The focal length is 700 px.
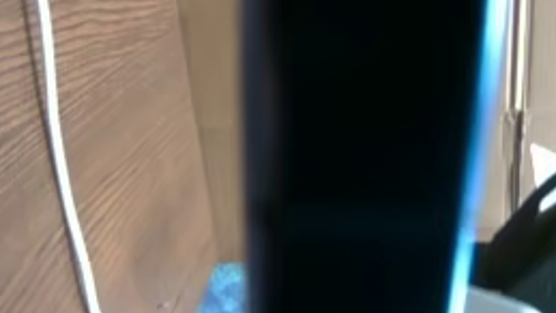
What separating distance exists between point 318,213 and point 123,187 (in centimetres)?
68.0

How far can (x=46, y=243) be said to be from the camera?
0.547 m

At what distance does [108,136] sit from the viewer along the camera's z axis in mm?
682

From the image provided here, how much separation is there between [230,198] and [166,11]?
296 millimetres

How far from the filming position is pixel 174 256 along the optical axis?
852 mm

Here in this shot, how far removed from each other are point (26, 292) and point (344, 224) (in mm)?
512

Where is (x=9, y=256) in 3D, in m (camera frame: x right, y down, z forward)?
(-0.190, 0.071, 0.495)

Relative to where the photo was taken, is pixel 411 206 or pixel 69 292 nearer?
pixel 411 206

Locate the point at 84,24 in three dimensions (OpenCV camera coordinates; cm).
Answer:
(-17.3, -11.7, 64.8)

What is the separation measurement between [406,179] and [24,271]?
0.512 meters

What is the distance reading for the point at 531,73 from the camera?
0.922 meters

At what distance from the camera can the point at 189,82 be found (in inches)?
38.05

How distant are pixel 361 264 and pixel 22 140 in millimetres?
516

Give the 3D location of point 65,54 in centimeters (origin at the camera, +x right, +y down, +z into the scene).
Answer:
(-18.0, -8.5, 60.9)

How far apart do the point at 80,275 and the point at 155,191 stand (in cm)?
21.2

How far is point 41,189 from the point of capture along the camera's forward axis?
54.7cm

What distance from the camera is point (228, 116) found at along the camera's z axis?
3.296ft

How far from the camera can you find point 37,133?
0.548m

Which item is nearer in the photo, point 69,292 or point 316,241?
point 316,241

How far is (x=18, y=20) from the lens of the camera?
1.752ft

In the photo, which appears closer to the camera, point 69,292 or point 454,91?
point 454,91
